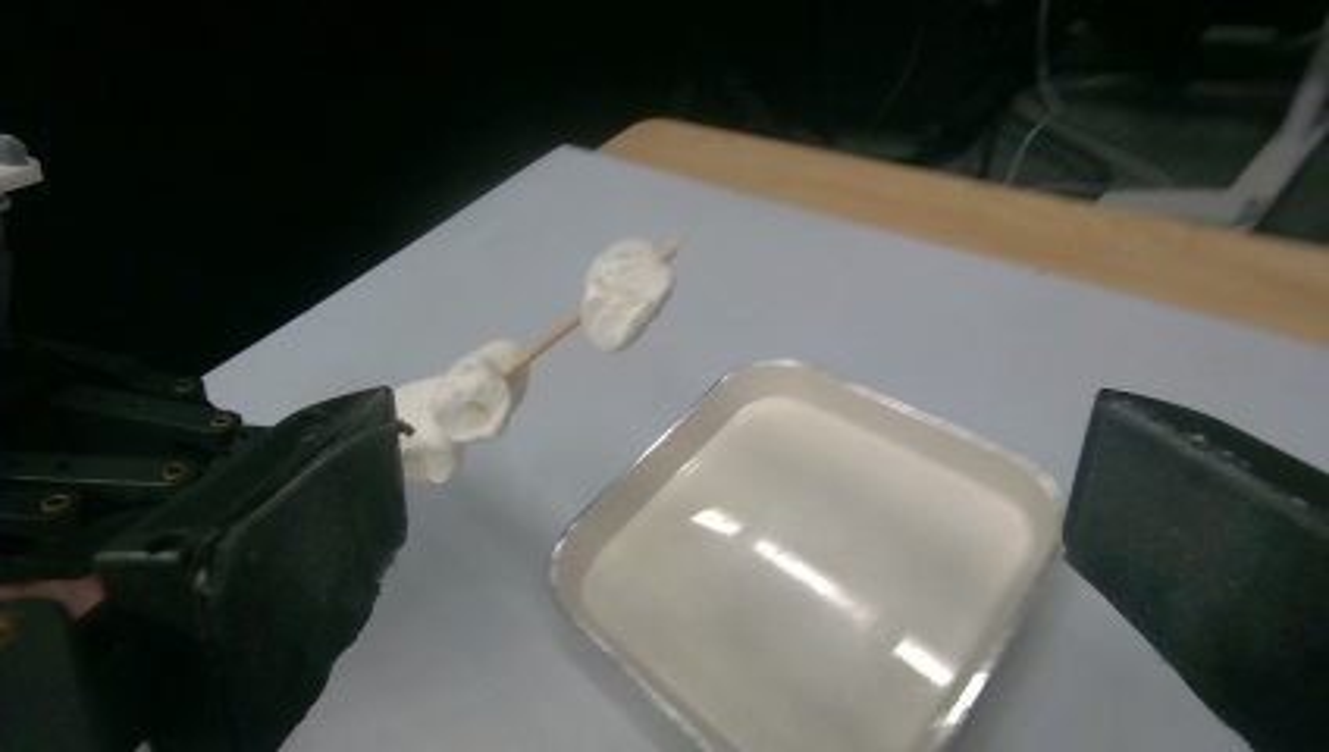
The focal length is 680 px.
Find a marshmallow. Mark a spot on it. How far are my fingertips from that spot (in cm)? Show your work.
Where the fingertips would meet: at (717, 415), depth ≈ 11.2 cm
Marshmallow: at (628, 274), depth ≈ 14.7 cm
Forward = object depth - fingertip depth = 14.7 - 11.2 = 3.5 cm
Right of the fingertips ≈ -1.6 cm
Down from the fingertips ≈ -2.8 cm
Total distance = √(forward² + right² + down²) = √(3.5² + (-1.6)² + (-2.8)²) = 4.8 cm
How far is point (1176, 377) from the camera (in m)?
0.28
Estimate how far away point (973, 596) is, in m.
0.23
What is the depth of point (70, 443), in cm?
17.1
